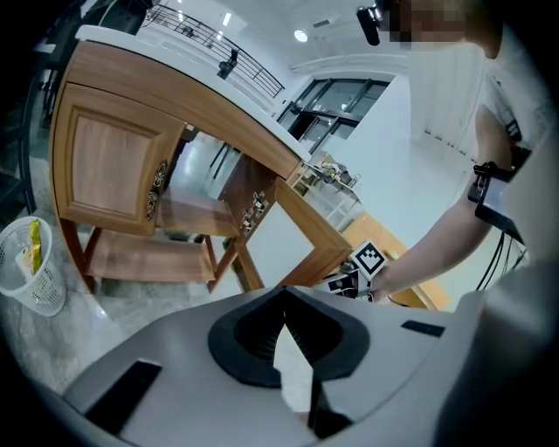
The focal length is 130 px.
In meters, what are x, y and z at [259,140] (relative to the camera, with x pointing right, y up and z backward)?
(-0.047, 0.184, -0.264)

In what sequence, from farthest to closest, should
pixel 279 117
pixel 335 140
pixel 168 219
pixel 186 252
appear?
1. pixel 279 117
2. pixel 335 140
3. pixel 186 252
4. pixel 168 219

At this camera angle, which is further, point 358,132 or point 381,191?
point 358,132

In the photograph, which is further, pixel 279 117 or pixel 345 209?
pixel 279 117

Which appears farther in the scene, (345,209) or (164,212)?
(345,209)

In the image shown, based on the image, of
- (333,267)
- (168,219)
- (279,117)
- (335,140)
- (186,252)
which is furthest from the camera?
(279,117)

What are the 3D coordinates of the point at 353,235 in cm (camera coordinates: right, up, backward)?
(120.9, -20.6, -205.5)

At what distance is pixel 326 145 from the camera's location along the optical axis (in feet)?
10.306

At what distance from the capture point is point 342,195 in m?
2.056

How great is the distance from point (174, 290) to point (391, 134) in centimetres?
360.0

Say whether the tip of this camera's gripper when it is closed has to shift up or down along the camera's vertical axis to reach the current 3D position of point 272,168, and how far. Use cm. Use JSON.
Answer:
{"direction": "up", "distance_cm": 19.7}

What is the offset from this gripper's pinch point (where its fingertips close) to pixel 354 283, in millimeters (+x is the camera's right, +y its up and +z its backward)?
(146, -74, -135)

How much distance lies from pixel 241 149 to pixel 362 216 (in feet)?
7.590

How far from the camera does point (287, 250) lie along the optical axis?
12.28 inches

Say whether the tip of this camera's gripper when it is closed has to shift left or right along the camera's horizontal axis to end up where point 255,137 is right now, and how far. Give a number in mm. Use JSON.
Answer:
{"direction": "left", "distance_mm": 64}

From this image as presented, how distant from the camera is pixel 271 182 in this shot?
0.418 m

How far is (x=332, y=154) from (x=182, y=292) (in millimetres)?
3642

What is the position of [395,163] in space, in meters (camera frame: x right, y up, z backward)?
(2.009, 1.049, -1.787)

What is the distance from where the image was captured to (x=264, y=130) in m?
0.253

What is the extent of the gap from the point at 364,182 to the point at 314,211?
2433 millimetres

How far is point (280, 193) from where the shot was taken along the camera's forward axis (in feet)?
1.156

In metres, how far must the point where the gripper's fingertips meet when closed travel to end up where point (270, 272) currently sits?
0.240

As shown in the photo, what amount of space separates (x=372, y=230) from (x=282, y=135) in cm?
222.3

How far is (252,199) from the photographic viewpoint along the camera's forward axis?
467 mm

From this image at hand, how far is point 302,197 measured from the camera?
307 mm

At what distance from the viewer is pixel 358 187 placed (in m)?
1.728

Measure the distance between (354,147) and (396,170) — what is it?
95.1cm
